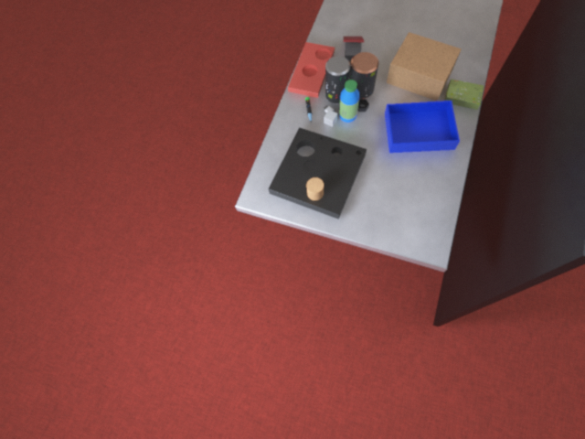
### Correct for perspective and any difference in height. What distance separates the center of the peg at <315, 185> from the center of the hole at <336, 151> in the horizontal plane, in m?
0.135 m.

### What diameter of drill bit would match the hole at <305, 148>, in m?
0.052 m.

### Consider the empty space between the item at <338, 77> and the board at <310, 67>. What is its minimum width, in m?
0.017 m.

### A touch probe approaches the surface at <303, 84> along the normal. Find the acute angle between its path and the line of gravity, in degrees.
0°.

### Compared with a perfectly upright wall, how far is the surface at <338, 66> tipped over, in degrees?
90°.

